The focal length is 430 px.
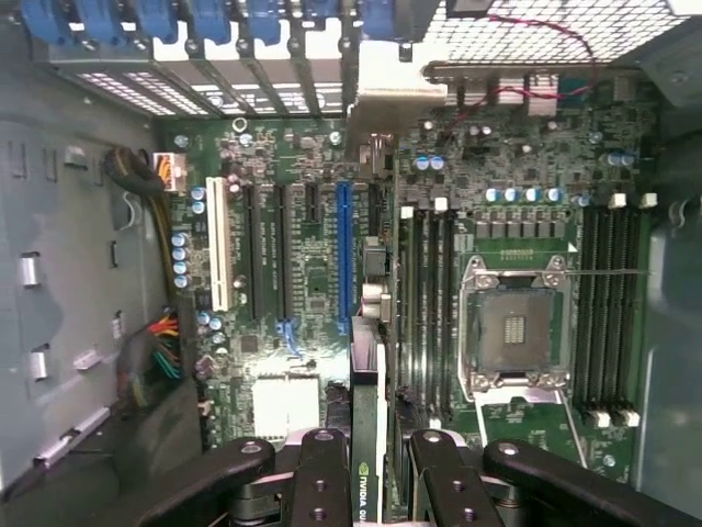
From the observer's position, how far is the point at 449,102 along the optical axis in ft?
0.867

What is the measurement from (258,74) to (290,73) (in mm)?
15

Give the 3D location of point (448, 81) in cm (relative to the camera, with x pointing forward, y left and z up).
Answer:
(26.0, -5.9, 11.3)

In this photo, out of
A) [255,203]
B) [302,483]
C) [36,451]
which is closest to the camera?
[302,483]

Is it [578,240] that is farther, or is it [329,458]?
[578,240]

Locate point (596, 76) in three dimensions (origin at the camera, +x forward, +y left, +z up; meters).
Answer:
(0.257, -0.148, 0.116)

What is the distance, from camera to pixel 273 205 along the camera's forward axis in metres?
0.285

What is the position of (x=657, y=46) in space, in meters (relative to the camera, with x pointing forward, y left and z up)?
(0.212, -0.152, 0.110)

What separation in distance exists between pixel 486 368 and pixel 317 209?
0.520 ft

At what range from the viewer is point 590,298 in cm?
29.5

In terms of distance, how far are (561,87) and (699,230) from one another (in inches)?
4.66

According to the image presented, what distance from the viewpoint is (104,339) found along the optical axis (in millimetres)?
223

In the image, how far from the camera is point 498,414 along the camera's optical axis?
1.003ft

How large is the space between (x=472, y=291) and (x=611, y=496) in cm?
21.7

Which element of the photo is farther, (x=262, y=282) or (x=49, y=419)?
(x=262, y=282)

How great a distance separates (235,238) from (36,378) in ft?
0.462

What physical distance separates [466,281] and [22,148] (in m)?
0.248

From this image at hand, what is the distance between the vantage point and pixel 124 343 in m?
0.237

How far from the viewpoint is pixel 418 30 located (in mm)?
188

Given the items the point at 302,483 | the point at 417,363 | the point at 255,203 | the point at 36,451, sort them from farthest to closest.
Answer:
the point at 417,363 > the point at 255,203 > the point at 36,451 > the point at 302,483

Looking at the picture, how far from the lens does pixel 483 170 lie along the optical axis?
0.933 feet

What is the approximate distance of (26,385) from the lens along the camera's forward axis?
16.8 cm

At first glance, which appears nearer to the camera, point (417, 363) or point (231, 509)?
point (231, 509)
